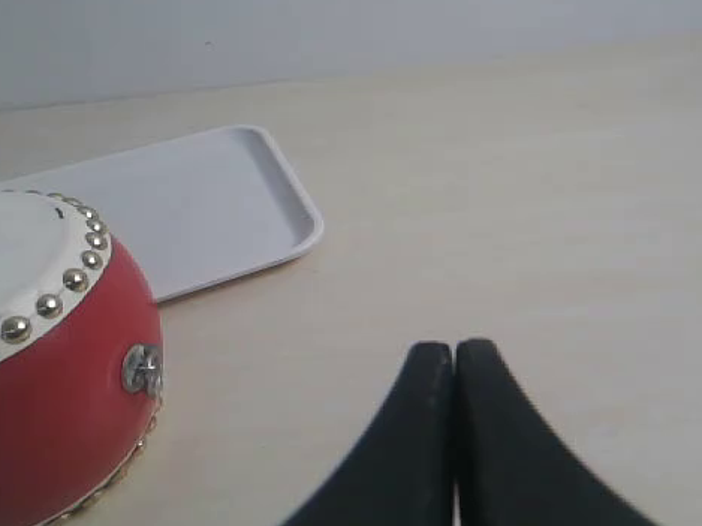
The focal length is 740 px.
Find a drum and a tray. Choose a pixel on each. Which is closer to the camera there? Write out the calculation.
Drum: pixel (48, 372), depth ≈ 27.0 cm
Tray: pixel (192, 213), depth ≈ 49.8 cm
Depths: 27.0 < 49.8
Closer to the camera: drum
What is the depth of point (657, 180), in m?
0.50
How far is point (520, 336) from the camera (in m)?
0.39
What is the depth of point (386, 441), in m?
0.09
